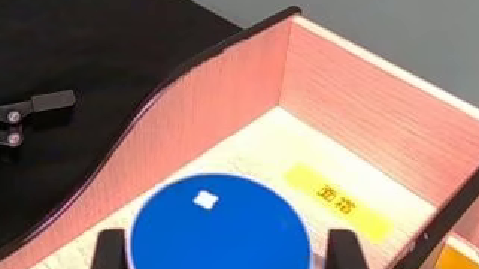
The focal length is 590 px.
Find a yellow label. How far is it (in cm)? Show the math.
Location: (303, 177)
Edges: (289, 170), (387, 234)
Size in the image = √((387 - 289)² + (234 - 170)²) = 117 px
True size ≈ 5.0 cm
Depth = focal length · true size / size in the image = 590 · 5.0 / 117 = 25.2 cm
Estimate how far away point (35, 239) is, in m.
0.218
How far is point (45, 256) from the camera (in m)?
0.226
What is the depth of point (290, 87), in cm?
29.3
